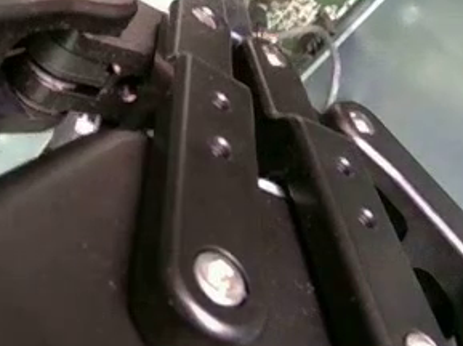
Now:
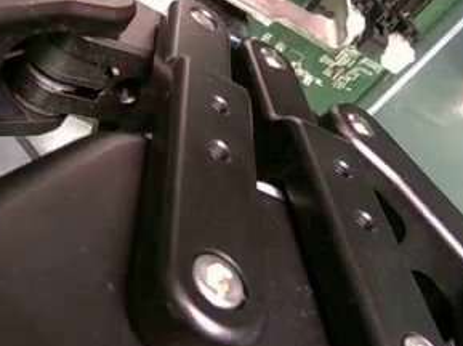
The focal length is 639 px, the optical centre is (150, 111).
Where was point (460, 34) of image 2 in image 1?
out of view
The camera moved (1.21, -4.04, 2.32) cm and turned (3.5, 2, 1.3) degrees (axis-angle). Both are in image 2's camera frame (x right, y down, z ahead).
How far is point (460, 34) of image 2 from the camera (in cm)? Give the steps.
Same point in image 1: out of view, so can't triangulate
Depth ≈ 19.6 cm
